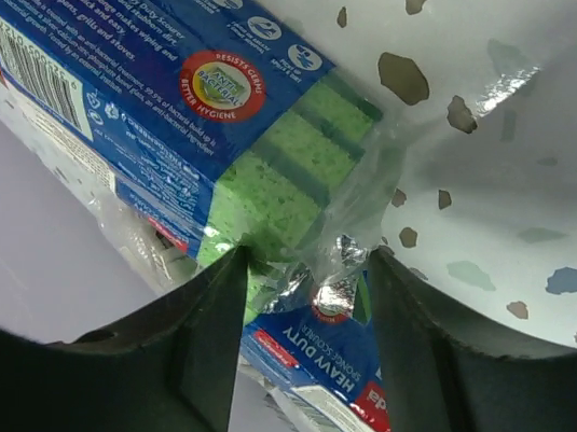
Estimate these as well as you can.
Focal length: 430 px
Laterally, the green-and-blue sponge pack at pixel 230,129 lies away from the gripper tips by 0.022 meters left.
In the pointing direction, the distance still to close between the jaws and the green-and-blue sponge pack at pixel 230,129 is 0.011 meters.
